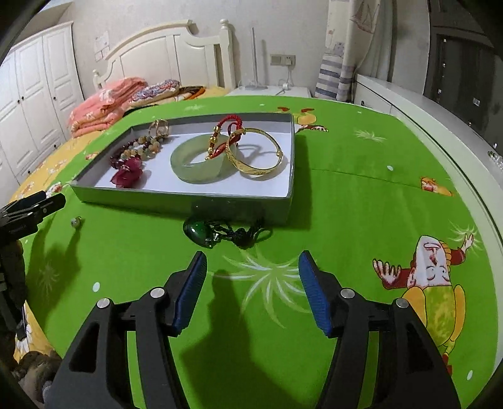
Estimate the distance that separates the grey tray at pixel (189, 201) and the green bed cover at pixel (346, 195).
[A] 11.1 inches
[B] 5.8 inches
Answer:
[B]
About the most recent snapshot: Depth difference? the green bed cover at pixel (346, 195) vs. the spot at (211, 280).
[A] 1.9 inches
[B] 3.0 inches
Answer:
[A]
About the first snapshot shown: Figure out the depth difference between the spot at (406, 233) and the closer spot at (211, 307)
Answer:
0.9 inches
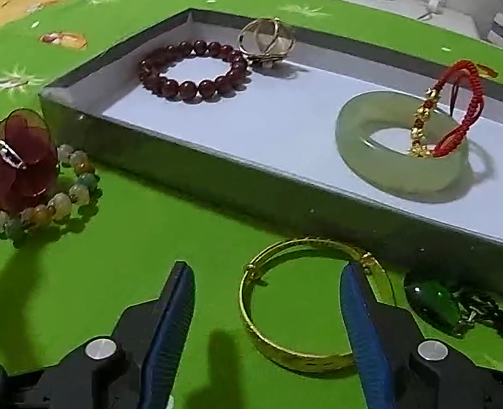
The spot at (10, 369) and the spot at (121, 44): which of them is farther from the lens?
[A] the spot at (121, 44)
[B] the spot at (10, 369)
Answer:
[A]
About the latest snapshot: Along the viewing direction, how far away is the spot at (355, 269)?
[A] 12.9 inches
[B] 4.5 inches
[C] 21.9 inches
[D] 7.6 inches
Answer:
[B]
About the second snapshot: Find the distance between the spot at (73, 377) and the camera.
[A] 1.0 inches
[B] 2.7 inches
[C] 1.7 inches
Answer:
[B]
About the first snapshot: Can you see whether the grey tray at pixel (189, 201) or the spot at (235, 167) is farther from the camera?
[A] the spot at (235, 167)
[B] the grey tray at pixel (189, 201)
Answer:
[A]
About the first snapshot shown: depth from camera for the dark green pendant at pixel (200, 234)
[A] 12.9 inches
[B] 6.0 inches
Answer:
[B]
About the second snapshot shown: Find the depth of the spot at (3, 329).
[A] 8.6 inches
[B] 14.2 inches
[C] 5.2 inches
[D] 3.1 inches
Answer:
[C]
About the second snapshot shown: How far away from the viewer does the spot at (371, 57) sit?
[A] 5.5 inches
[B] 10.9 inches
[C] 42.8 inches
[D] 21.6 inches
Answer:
[B]
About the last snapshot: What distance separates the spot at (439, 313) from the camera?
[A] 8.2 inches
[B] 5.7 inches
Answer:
[B]
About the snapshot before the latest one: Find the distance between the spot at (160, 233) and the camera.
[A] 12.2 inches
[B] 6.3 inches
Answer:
[B]
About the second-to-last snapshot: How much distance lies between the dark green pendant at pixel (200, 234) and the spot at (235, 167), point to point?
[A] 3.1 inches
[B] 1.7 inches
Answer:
[A]
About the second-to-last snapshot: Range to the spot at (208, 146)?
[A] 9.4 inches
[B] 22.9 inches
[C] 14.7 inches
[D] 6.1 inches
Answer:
[A]
